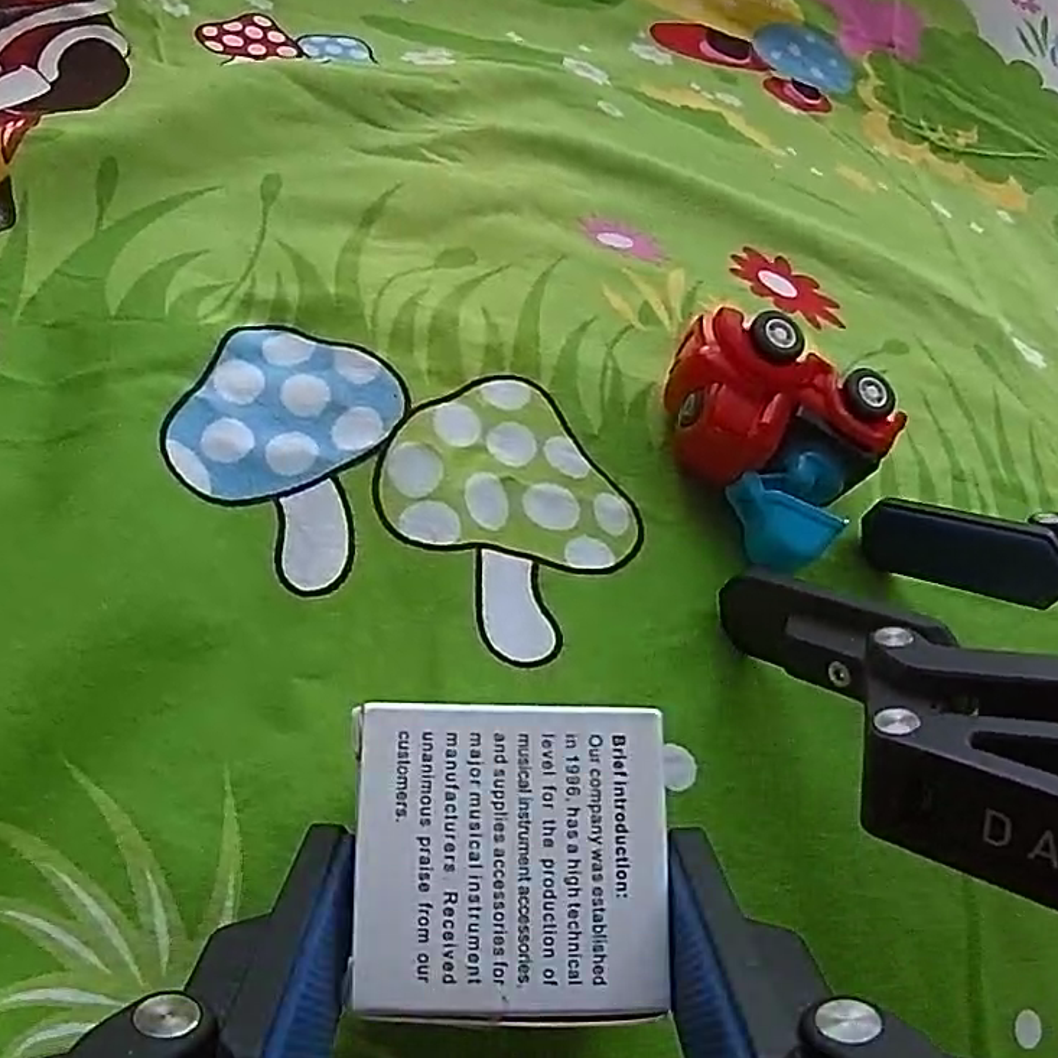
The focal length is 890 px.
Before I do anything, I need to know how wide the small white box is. 39 mm
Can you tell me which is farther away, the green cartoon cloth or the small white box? the green cartoon cloth
